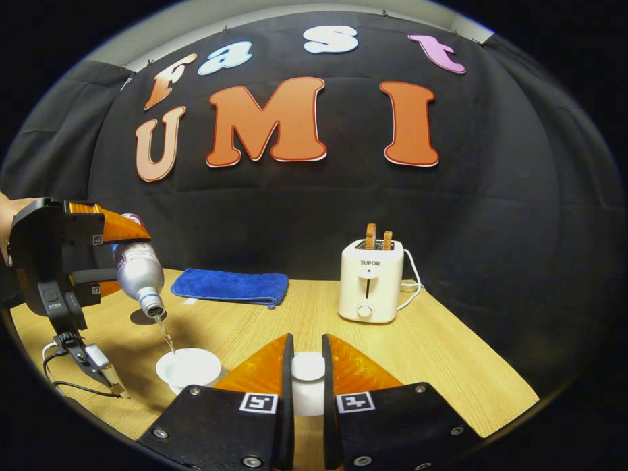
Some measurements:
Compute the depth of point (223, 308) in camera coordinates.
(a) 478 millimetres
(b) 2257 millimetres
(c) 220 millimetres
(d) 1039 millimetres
a
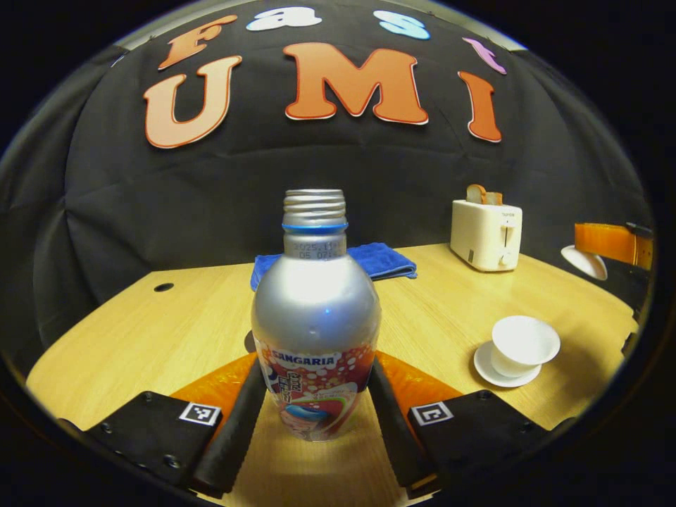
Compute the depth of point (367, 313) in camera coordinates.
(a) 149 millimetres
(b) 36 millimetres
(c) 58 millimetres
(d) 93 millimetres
d
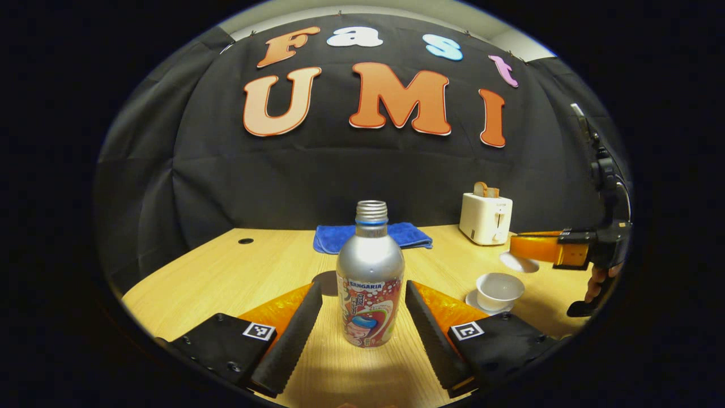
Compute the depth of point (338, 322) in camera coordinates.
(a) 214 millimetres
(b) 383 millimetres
a
